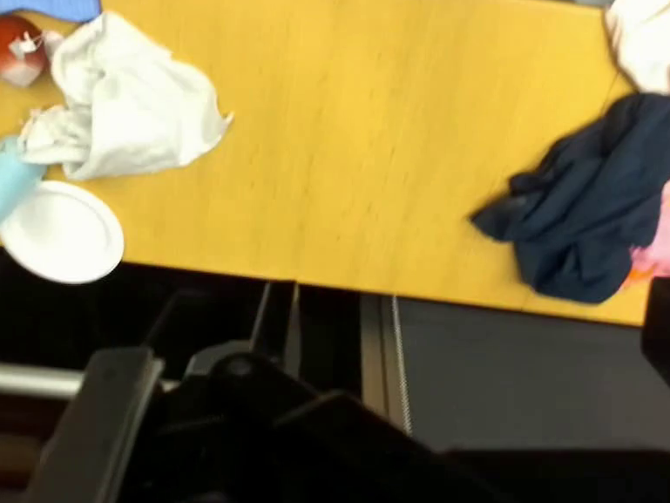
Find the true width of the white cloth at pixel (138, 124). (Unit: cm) 19.5
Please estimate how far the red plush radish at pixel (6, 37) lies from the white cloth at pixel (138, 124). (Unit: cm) 16.1
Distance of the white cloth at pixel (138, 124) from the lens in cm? 74.4
